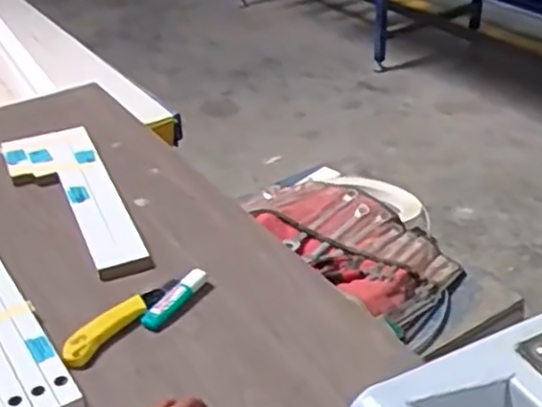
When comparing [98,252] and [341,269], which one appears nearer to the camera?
[98,252]

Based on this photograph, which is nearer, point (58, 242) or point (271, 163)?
point (58, 242)

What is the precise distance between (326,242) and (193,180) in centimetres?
31.8

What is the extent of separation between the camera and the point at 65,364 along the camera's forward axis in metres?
0.801

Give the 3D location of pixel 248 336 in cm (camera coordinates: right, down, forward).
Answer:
(-2.5, 15.0, 84.5)

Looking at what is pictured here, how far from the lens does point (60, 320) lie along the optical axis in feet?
2.901

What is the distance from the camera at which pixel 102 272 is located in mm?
944

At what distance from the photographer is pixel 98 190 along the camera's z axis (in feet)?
3.586

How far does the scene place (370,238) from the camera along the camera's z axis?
4.549ft

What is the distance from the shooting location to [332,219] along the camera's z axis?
140.3 centimetres

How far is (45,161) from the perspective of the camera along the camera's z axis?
115.0 centimetres

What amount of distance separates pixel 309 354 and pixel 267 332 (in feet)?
0.197

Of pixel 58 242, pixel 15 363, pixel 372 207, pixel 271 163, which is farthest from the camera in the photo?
pixel 271 163

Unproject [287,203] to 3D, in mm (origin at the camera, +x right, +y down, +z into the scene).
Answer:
(31, 1, 1438)

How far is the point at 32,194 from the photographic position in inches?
43.43

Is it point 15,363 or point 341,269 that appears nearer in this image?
point 15,363

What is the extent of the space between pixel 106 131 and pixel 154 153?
0.093 m

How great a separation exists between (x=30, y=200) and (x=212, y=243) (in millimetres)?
284

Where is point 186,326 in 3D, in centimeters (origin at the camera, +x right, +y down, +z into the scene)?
(-9.7, 14.2, 86.6)

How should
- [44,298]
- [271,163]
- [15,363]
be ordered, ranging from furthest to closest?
[271,163] → [44,298] → [15,363]

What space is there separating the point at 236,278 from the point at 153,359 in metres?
0.170

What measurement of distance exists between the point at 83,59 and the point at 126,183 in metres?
1.257

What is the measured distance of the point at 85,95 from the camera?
134.5cm
